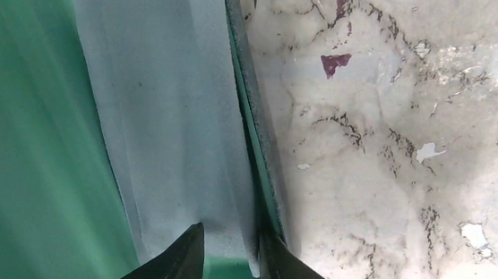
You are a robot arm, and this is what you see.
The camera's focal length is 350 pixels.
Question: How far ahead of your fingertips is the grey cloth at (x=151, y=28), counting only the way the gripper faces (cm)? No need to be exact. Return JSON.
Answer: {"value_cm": 4}

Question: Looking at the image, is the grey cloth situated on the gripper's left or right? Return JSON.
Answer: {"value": "left"}

